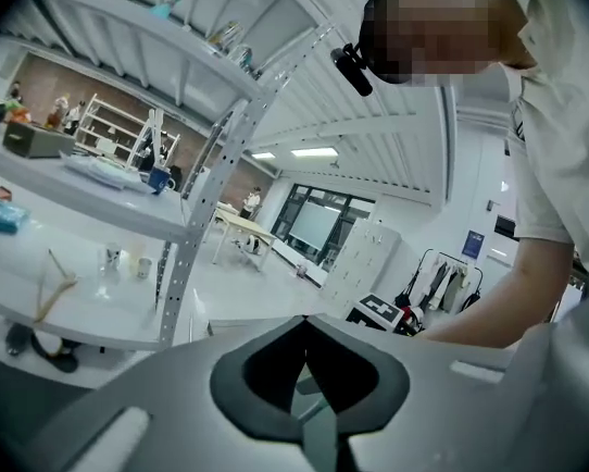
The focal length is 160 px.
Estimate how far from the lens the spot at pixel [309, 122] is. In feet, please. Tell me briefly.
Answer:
About 8.5 feet from the camera.
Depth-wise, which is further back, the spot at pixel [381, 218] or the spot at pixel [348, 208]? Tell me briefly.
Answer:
The spot at pixel [348, 208].
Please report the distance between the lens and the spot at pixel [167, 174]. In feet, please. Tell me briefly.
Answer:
1.6 feet.
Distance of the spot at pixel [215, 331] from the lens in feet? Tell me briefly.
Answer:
The camera is 3.9 feet from the spot at pixel [215, 331].
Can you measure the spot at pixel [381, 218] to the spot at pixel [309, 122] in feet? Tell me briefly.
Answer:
Just about 8.1 feet.
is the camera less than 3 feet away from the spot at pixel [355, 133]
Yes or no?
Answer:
No.
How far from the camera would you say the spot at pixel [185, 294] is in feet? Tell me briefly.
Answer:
Around 5.0 feet.
